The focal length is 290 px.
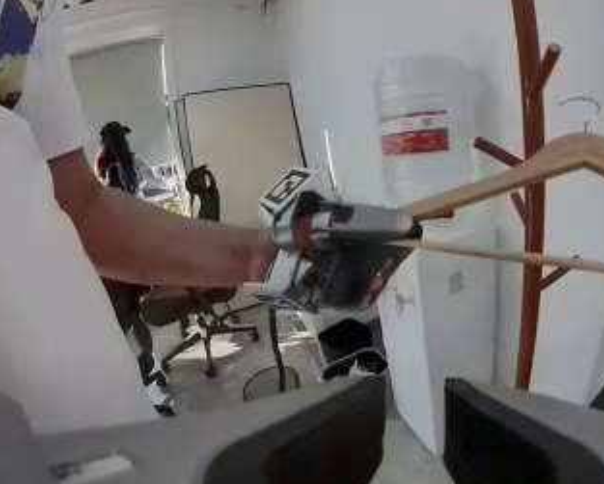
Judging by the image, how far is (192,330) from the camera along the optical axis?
2.05 m

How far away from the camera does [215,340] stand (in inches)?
83.57

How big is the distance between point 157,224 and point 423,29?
950 millimetres

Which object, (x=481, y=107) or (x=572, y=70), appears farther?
(x=481, y=107)

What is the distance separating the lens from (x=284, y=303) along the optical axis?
1.057 ft

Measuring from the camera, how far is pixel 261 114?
2456 millimetres

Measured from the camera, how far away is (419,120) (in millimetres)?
631

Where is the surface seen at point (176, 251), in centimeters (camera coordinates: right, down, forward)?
(-14.6, 1.1, 35.3)

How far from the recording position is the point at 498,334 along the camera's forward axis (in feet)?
2.60

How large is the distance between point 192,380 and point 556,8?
2.24 meters

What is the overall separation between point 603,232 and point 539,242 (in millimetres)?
247

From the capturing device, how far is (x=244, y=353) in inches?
74.04

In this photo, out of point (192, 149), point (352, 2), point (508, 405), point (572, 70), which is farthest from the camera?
point (192, 149)

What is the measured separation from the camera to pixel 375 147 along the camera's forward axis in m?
1.28

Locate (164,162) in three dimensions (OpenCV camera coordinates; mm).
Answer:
(-1319, -716, 2812)

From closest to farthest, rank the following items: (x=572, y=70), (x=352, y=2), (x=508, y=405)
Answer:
(x=508, y=405), (x=572, y=70), (x=352, y=2)

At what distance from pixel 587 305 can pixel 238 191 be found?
7.972 ft

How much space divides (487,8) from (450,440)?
893 millimetres

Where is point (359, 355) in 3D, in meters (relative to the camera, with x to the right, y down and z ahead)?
(0.238, 0.519, 1.269)

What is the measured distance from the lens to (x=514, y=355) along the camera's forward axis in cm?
74.3

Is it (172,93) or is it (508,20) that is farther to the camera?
(172,93)

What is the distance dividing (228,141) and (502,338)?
2385 mm

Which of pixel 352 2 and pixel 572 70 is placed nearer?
pixel 572 70
